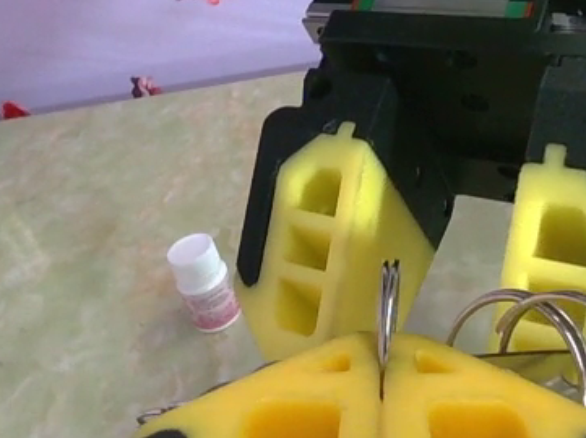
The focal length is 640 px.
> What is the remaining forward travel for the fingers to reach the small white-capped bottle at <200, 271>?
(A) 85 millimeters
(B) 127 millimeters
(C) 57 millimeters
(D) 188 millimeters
D
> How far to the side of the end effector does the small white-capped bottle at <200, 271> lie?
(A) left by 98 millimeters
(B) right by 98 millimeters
A
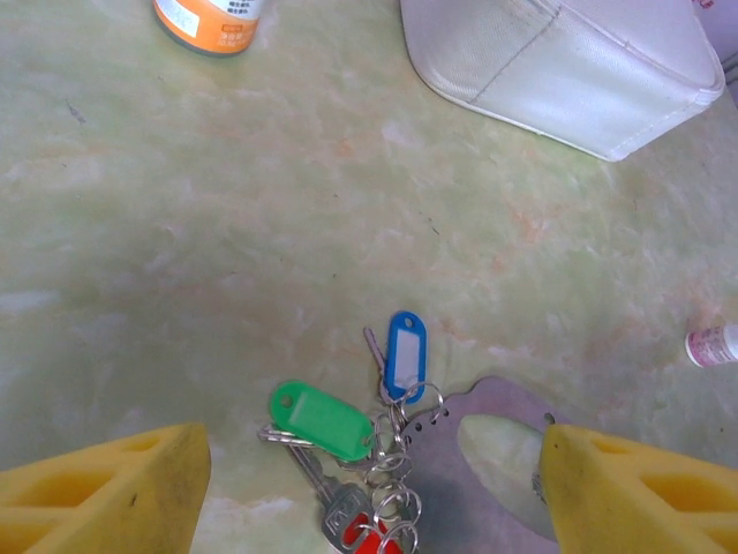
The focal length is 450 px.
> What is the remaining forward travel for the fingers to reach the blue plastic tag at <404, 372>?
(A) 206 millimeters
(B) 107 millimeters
B
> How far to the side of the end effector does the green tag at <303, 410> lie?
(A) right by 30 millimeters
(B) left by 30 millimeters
B
